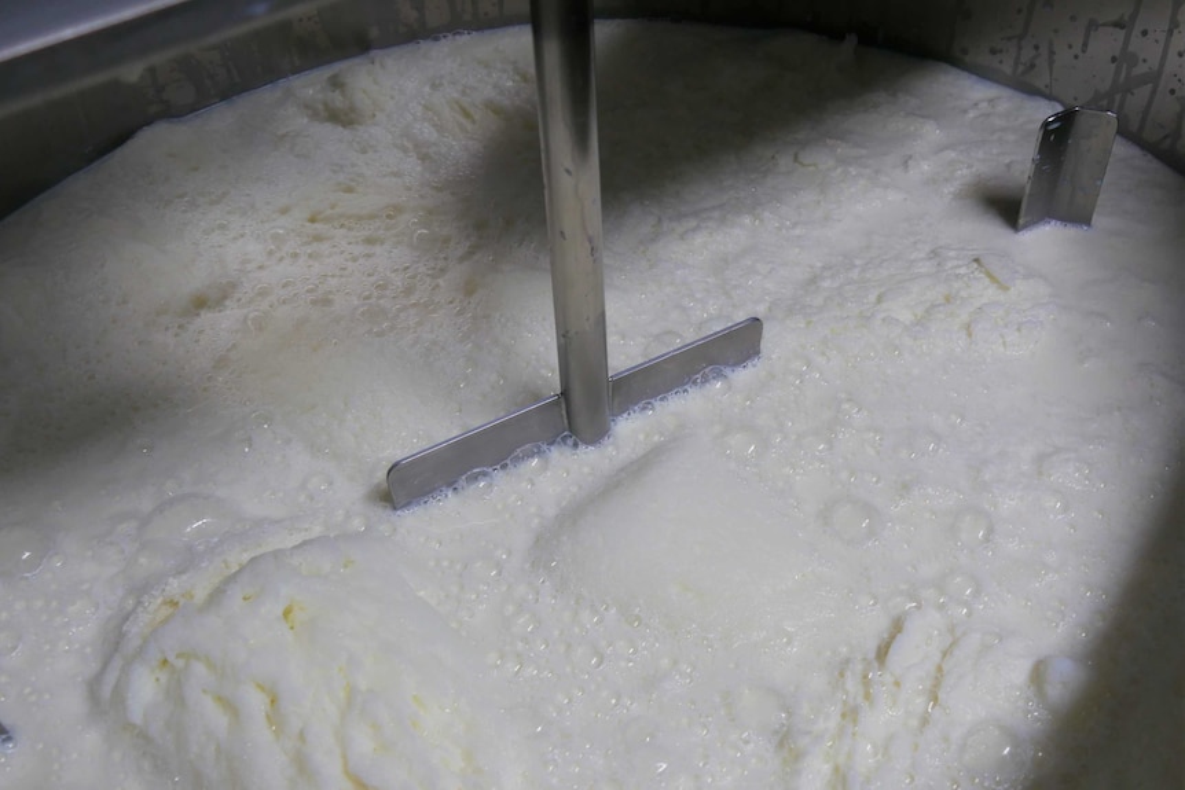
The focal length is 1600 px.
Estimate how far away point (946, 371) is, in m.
1.34
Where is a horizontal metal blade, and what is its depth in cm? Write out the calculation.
Position in the image: (554, 421)
Opposite edges: (389, 487), (760, 333)
Size in the image = √((760 - 389)² + (487 - 333)²) = 402 px
Real size ≈ 31.9 cm
Distance = focal length × real size / size in the image = 1600 × 31.9 / 402 = 127.0 cm
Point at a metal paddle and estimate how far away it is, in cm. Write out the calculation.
Position in the image: (1068, 168)
Opposite edges: (1022, 230), (1094, 110)
Size in the image = √((1094 - 1022)² + (230 - 110)²) = 140 px
Real size ≈ 12.6 cm
Distance = focal length × real size / size in the image = 1600 × 12.6 / 140 = 144.0 cm
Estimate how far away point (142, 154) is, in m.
1.55
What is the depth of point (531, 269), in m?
1.43
